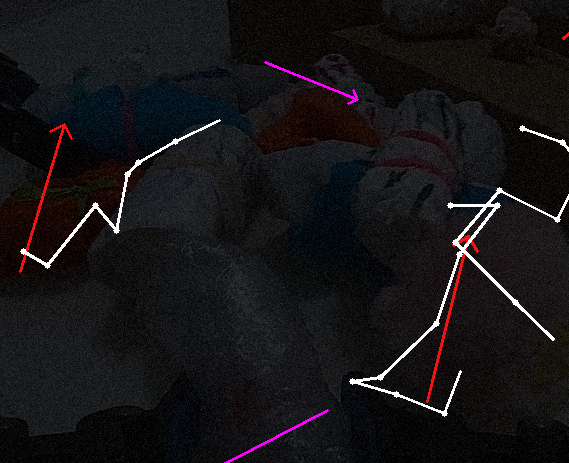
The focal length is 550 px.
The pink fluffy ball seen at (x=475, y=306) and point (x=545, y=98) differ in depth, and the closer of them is the pink fluffy ball seen at (x=475, y=306).
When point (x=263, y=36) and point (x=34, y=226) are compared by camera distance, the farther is point (x=263, y=36).
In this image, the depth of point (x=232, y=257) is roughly 135 mm.
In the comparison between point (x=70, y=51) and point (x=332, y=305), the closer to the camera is point (x=332, y=305).
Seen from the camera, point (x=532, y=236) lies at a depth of 140 mm.
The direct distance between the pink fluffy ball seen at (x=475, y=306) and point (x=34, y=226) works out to 155 mm.
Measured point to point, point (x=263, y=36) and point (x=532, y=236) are 277 mm apart.
